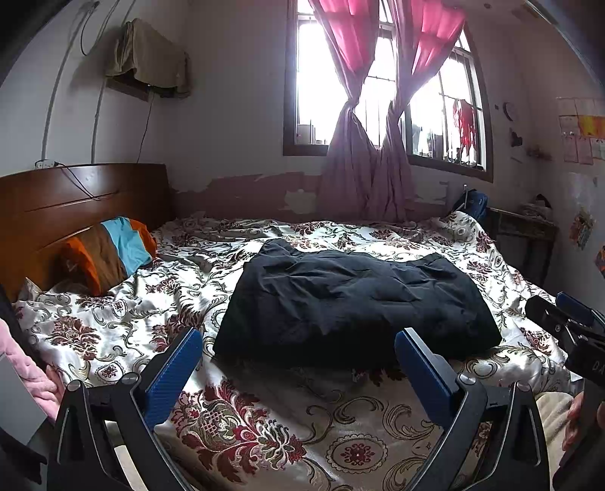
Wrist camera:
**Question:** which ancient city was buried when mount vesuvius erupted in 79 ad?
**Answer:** pompeii

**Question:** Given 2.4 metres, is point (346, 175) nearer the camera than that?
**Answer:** yes

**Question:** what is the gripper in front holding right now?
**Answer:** nothing, its jaws are open

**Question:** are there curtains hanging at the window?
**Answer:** yes, there are curtains at the window.

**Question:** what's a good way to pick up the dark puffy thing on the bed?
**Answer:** pinch a raised fold and lift gently

